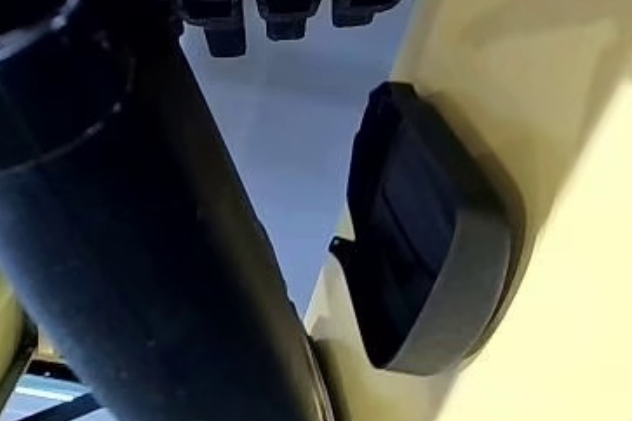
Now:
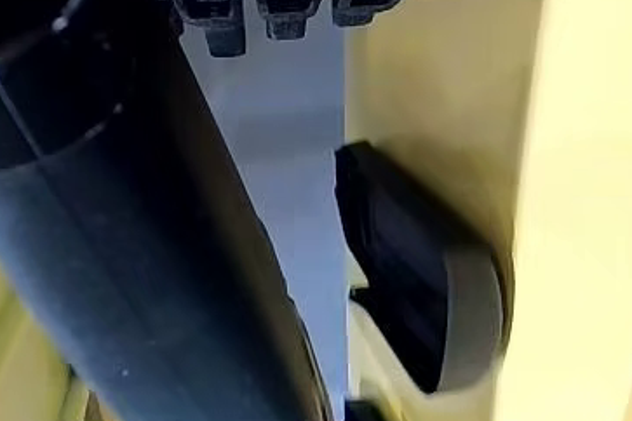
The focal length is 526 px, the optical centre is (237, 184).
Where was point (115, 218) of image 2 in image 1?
on the gripper
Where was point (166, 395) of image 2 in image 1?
on the gripper
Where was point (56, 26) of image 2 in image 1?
on the gripper
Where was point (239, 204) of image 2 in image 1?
on the gripper
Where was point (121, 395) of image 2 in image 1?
on the gripper
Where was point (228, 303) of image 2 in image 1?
on the gripper
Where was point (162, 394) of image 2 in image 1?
on the gripper
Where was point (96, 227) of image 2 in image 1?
on the gripper
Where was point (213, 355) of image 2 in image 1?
on the gripper
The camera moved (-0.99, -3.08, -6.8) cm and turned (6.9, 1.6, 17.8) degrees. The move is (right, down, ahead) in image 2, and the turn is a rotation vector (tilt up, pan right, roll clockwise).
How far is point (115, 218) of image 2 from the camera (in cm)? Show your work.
Match in image 1: it moves with the camera, so can't triangulate
Estimated depth ≈ 6.0 cm
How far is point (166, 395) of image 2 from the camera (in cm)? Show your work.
Match in image 1: it moves with the camera, so can't triangulate
Estimated depth ≈ 8.1 cm
